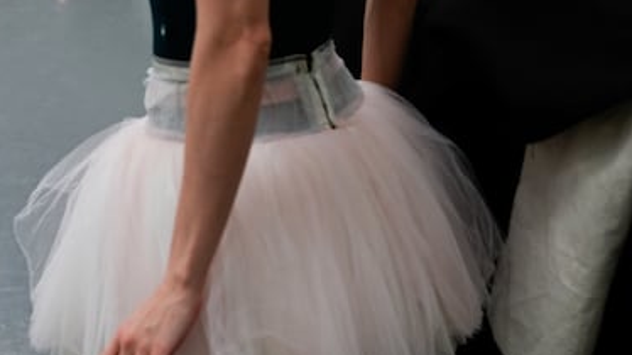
1. I'd like the real length of the tutu waistband at pixel (281, 95), please. Roughly is fine. Tell me briefly.
About 0.3 m.
2. Depth to the white tutu skirt at pixel (279, 271), please. Roughly is fine. Tell me briefly.
It's 1.9 m away.
